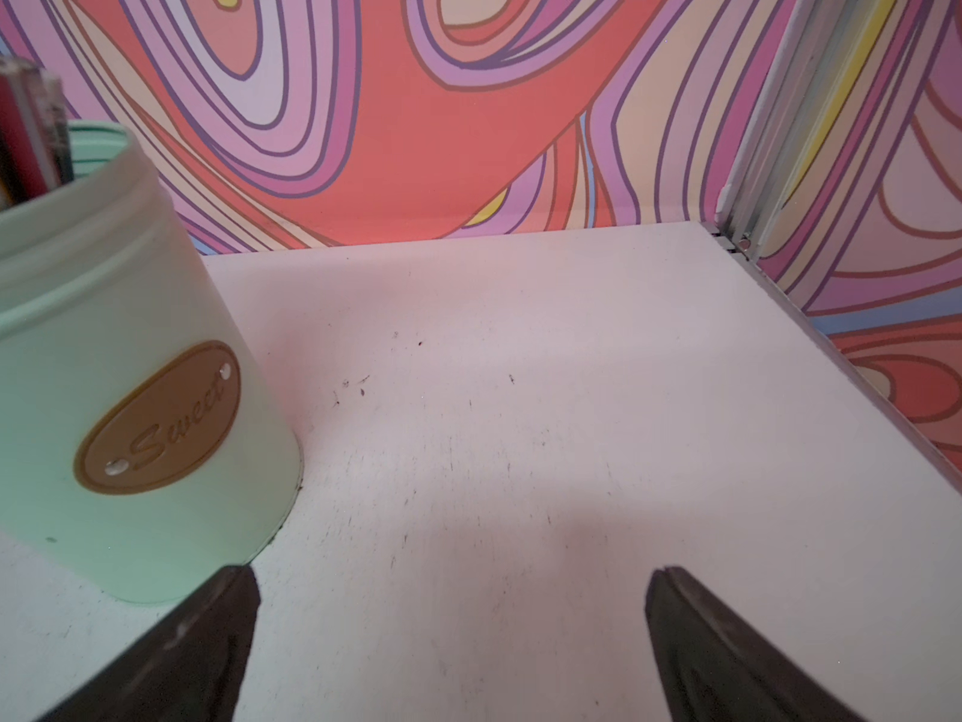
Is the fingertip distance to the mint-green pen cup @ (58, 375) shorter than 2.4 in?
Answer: nope
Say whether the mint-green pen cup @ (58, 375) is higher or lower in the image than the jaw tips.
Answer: higher
